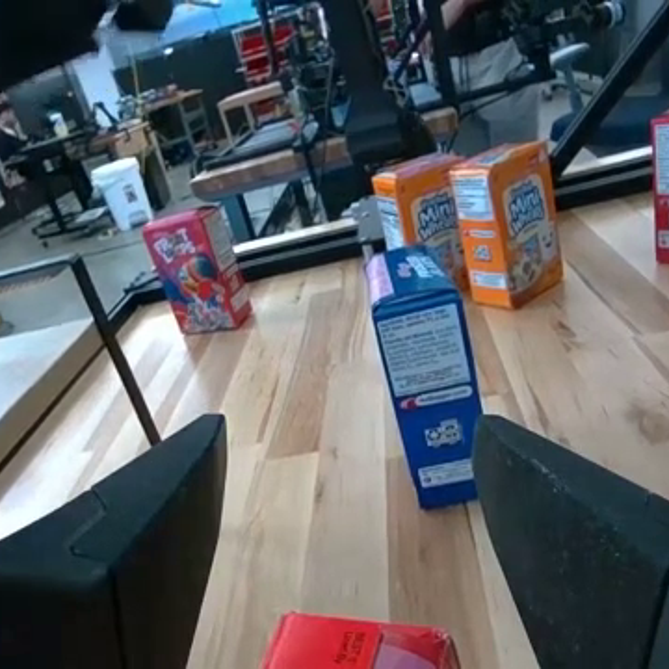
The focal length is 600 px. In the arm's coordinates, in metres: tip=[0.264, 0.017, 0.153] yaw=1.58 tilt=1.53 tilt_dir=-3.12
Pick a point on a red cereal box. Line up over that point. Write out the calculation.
Red cereal box: at (318, 642)
Where the gripper would land: (408, 610)
Gap right in the picture ≈ -0.019 m
Gap up in the picture ≈ -0.004 m
Picture right, in the arm's axes = (cos(yaw), sin(yaw)) = (cos(1.58), sin(1.58)) = (-0.009, 1.000)
Picture up, in the arm's axes = (-sin(yaw), cos(yaw)) = (-1.000, -0.009)
Move = gap right * picture right + gap up * picture up = -0.019 * (-0.009, 1.000) + (-0.004) * (-1.000, -0.009) = (0.004, -0.019) m
Target = tip + move = (0.264, 0.017) + (0.004, -0.019) = (0.268, -0.002) m
Length of the move = sqrt(0.004^2 + (-0.019)^2) = 0.019 m
Already lined up (within 0.02 m)? 0.019 < 0.02, so yes
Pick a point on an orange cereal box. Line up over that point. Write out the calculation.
Orange cereal box: at (504, 188)
Where the gripper would land: (408, 610)
Gap right in the picture ≈ 0.137 m
Gap up in the picture ≈ 0.387 m
Picture right, in the arm's axes = (cos(yaw), sin(yaw)) = (cos(1.58), sin(1.58)) = (-0.009, 1.000)
Picture up, in the arm's axes = (-sin(yaw), cos(yaw)) = (-1.000, -0.009)
Move = gap right * picture right + gap up * picture up = 0.137 * (-0.009, 1.000) + 0.387 * (-1.000, -0.009) = (-0.388, 0.134) m
Target = tip + move = (0.264, 0.017) + (-0.388, 0.134) = (-0.124, 0.151) m
Length of the move = sqrt((-0.388)^2 + 0.134^2) = 0.410 m
Already lined up (within 0.02 m)? 0.410 >= 0.02, so no
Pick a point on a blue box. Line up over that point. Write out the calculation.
Blue box: at (420, 331)
Where the gripper would land: (408, 610)
Gap right in the picture ≈ 0.030 m
Gap up in the picture ≈ 0.166 m
Picture right, in the arm's axes = (cos(yaw), sin(yaw)) = (cos(1.58), sin(1.58)) = (-0.009, 1.000)
Picture up, in the arm's axes = (-sin(yaw), cos(yaw)) = (-1.000, -0.009)
Move = gap right * picture right + gap up * picture up = 0.030 * (-0.009, 1.000) + 0.166 * (-1.000, -0.009) = (-0.166, 0.029) m
Target = tip + move = (0.264, 0.017) + (-0.166, 0.029) = (0.098, 0.046) m
Length of the move = sqrt((-0.166)^2 + 0.029^2) = 0.169 m
Already lined up (within 0.02 m)? 0.169 >= 0.02, so no
